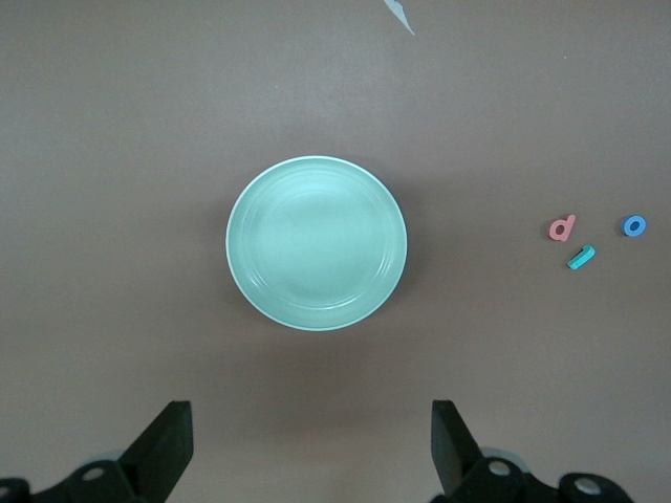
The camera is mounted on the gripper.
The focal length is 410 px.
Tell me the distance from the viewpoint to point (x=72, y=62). approx. 410mm
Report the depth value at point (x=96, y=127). approx. 427mm
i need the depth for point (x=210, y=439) approx. 538mm
